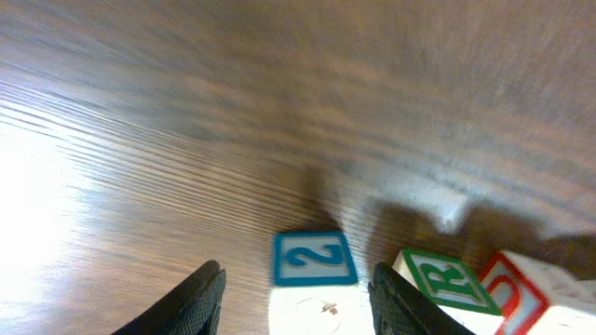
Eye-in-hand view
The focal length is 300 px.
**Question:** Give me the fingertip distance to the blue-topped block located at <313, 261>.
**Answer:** 1.4 centimeters

